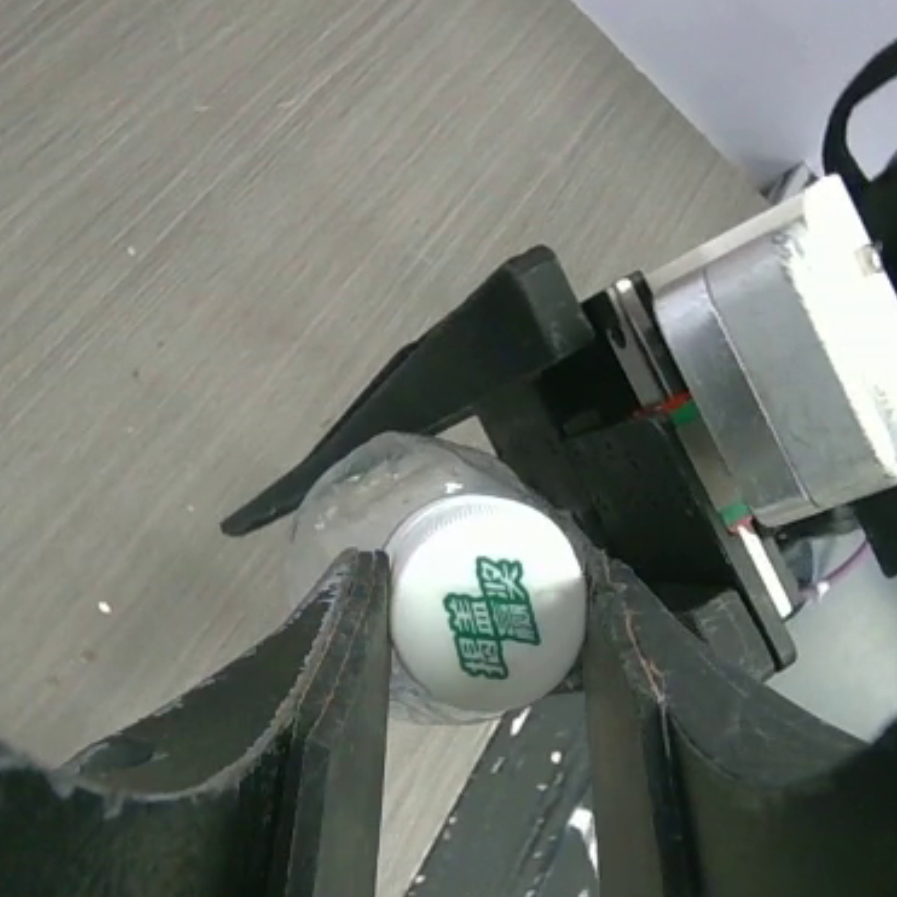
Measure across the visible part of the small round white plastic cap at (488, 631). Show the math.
Real size: about 3.0 cm
Opposite edges: (484, 495), (491, 713)
Size in the image = sqrt((491 - 484)^2 + (713 - 495)^2) = 218 px
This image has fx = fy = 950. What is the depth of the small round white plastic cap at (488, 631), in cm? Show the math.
Depth = focal length * real size / size in the image = 950 * 3.0 / 218 = 13.1 cm
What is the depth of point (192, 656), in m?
0.426
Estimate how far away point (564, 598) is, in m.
0.133
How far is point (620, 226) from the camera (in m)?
0.632
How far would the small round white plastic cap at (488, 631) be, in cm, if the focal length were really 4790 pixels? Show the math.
Depth = focal length * real size / size in the image = 4790 * 3.0 / 218 = 65.9 cm
